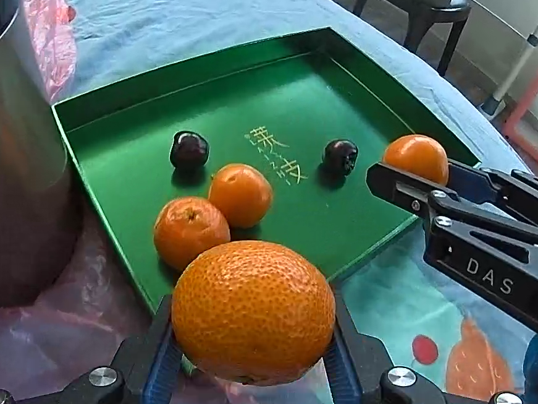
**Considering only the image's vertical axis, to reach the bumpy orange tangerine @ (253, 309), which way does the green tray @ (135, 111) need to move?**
Down.

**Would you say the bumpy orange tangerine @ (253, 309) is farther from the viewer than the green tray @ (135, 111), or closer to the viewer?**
Closer.

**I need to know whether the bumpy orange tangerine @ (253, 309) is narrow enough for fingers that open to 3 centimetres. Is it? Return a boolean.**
False

